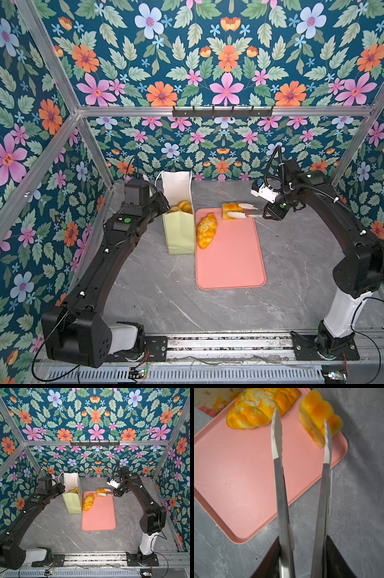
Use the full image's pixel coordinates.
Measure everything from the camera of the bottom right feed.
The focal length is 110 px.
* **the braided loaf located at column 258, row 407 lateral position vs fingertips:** left: 9.6 centimeters
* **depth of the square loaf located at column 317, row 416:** 20.5 centimeters
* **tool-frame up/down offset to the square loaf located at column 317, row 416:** up: 9.8 centimeters
